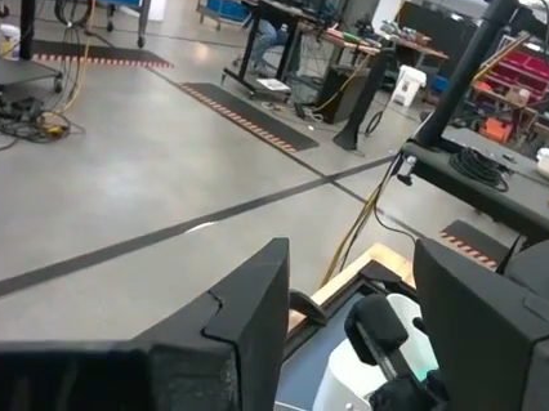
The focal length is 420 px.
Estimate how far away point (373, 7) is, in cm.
501.7
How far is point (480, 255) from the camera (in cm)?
278.5
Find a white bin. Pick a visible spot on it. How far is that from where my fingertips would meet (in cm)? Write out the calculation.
Where the fingertips would meet: pixel (355, 256), depth ≈ 11.0 cm
White bin: pixel (411, 80), depth ≈ 498.8 cm
Ahead = object depth − fingertip depth = 498.8 − 11.0 = 487.8 cm
Right of the fingertips ≈ 112.4 cm
Down from the fingertips ≈ -124.6 cm
Distance = √(ahead² + right² + down²) = √(487.8² + 112.4² + (-124.6)²) = 515.9 cm
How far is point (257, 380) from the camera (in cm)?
6.9
